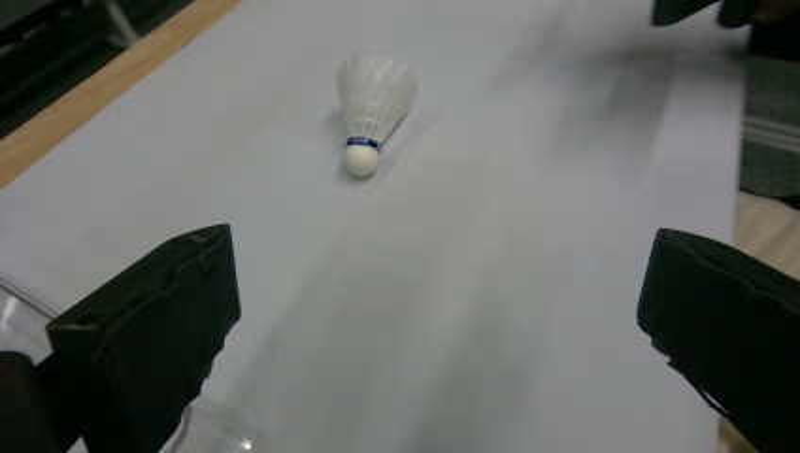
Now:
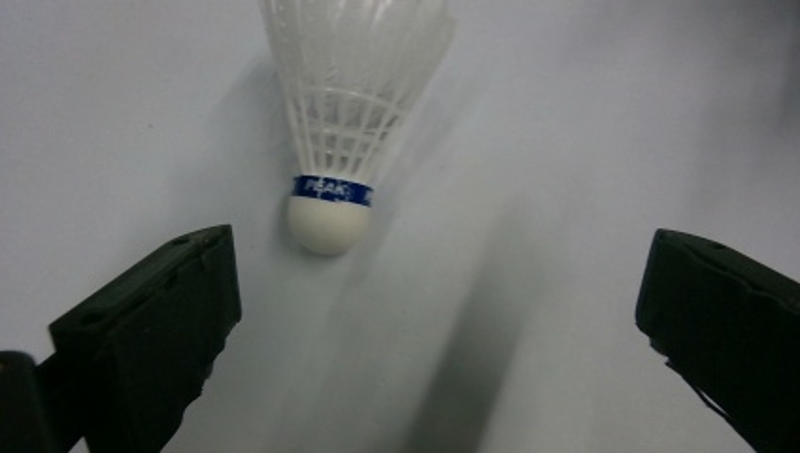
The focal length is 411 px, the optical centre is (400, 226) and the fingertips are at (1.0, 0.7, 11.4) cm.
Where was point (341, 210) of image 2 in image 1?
[364, 149]
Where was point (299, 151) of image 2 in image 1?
[349, 129]
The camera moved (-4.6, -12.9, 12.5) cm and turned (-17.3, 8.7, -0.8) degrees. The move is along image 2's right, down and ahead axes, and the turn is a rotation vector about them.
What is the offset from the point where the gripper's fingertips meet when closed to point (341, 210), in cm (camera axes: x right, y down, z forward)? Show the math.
Same point in image 1: (364, 149)
Lens distortion: small
With the camera's turn undone = (364, 149) rotated by (17.3, -8.7, 0.8) degrees = (294, 3)
Disparity in y = 3 - 210 = -207 px
Pixels from centre = 3 - 226 = -223 px
Depth = (focal length × move down - pixels from centre × move ahead) / disparity = (411 × (-12.9) - (-223) × 12.5) / (-207) = (-5301.9 - (-2787.5)) / (-207) = -2514.4 / (-207) = 12.1 cm
Right of the camera = (x - centre x) × depth / focal length = (341 - 400) × 12.1 / 411 = -1.7 cm
Down from the camera = (y - centre y) × depth / focal length = (210 - 226) × 12.1 / 411 = -0.5 cm
From the fingertips = (right, down, depth) - fingertips = (-1.7, -0.5, 12.1) - (1.0, 0.7, 11.4) = (-2.7, -1.2, 0.7) cm
Between the fingers? maybe
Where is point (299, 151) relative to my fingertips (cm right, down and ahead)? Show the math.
Same point in image 1: (349, 129)
Lens distortion: small
With the camera's turn undone = (349, 129) rotated by (17.3, -8.7, 0.8) degrees = (275, -25)
Disparity in y = -25 - 151 = -176 px
Pixels from centre = -25 - 226 = -251 px
Depth = (focal length × move down - pixels from centre × move ahead) / disparity = (411 × (-12.9) - (-251) × 12.5) / (-176) = (-5301.9 - (-3137.5)) / (-176) = -2164.4 / (-176) = 12.3 cm
Right of the camera = (x - centre x) × depth / focal length = (299 - 400) × 12.3 / 411 = -3.0 cm
Down from the camera = (y - centre y) × depth / focal length = (151 - 226) × 12.3 / 411 = -2.2 cm
From the fingertips = (right, down, depth) - fingertips = (-3.0, -2.2, 12.3) - (1.0, 0.7, 11.4) = (-4.0, -2.9, 0.9) cm
Between the fingers? no
